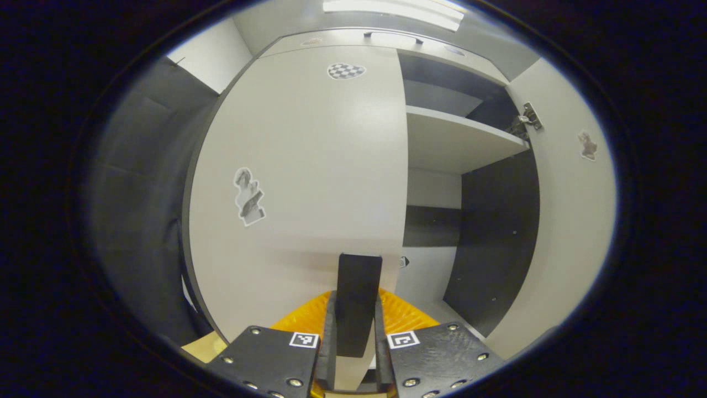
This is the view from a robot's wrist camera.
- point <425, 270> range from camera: 10.5 in
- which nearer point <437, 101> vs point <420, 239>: point <437, 101>
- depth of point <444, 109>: 6.4 in
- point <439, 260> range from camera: 10.5 in
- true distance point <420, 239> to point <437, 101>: 9.2 in
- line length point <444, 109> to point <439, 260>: 10.5 in
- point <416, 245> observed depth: 10.7 in
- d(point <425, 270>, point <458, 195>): 6.2 in
